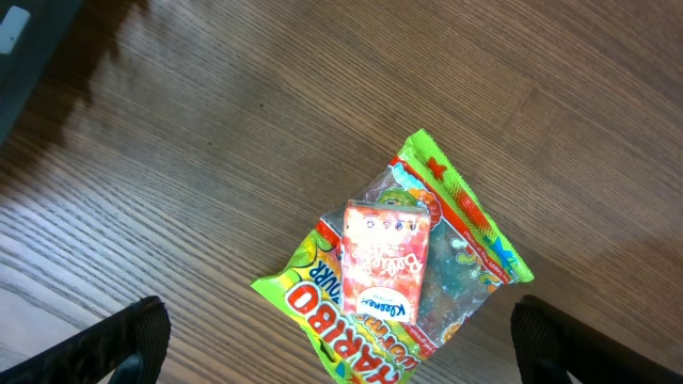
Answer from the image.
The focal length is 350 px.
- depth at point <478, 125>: 26.0 cm.
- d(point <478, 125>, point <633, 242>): 16.8 cm.
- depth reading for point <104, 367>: 7.1 cm.
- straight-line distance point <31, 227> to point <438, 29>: 32.5 cm.
